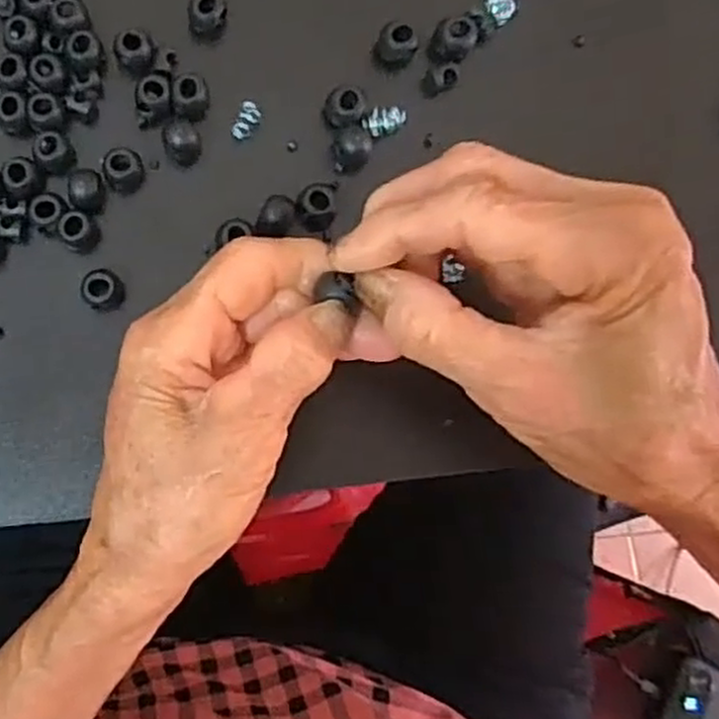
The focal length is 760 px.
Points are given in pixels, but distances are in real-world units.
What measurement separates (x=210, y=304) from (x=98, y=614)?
0.105 m

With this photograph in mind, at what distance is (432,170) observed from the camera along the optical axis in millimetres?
242

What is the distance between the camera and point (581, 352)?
0.222 m

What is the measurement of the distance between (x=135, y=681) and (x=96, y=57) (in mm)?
312

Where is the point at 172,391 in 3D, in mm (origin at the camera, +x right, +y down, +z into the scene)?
(-59, 9, 226)

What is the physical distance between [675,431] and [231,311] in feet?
0.405

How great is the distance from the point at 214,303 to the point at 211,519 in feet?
0.215

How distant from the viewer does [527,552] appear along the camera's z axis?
0.524m

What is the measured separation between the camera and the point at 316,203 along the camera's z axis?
11.33 inches

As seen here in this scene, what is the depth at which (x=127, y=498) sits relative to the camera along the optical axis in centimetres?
22.3

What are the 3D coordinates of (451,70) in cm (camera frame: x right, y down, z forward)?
(3.0, -11.2, 30.3)

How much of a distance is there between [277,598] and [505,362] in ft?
1.164

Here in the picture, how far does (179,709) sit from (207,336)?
0.228 meters

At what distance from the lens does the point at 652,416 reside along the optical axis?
0.732 feet

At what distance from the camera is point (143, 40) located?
27.7cm

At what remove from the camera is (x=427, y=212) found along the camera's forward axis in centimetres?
22.3

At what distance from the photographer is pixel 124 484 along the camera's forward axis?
8.80 inches

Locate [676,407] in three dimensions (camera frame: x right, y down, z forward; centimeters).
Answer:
(7.6, 1.1, 22.4)
